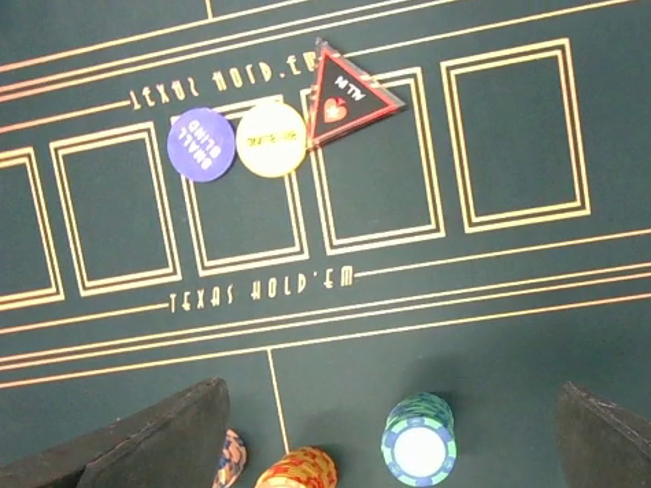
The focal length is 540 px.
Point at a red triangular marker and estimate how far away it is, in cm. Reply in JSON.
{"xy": [343, 96], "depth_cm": 34.0}
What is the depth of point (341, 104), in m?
0.341
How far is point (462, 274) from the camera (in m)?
0.349
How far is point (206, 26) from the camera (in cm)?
35.1
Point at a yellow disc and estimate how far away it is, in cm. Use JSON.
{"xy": [270, 139], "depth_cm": 35.2}
